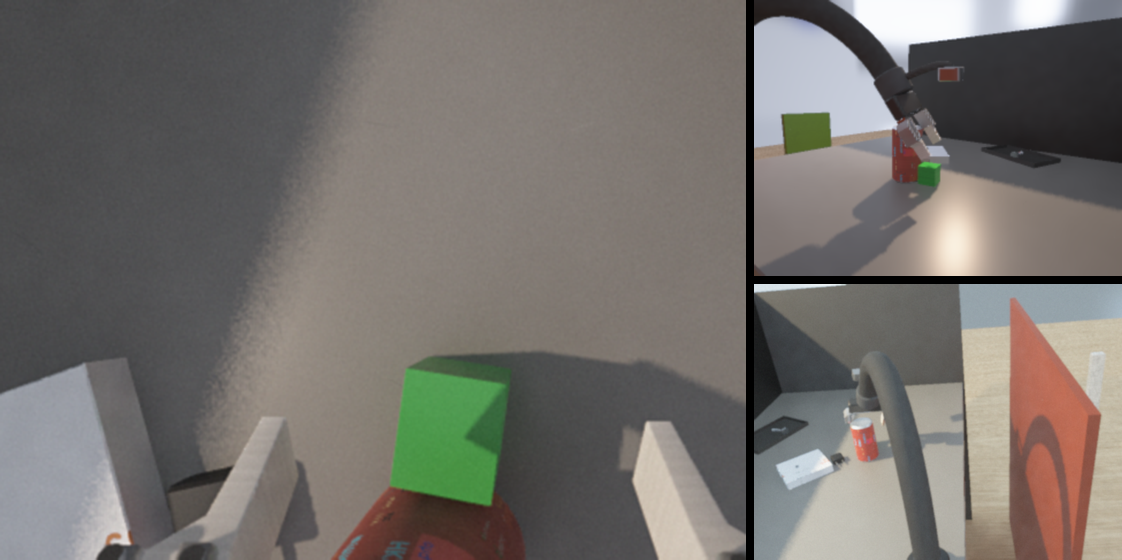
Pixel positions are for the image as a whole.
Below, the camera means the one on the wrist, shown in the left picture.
1. The box seen at (57, 470), left of the hand or right of it? Reply in plain English.
Left.
2. Estimate how much forward motion is left before the fingertips draw level with the box seen at (57, 470). Round it. Reply in plain English.
5 cm from the fingertips.
3. you're the gripper. is the block seen at (451, 428) less than 9 cm from your fingertips?
Yes
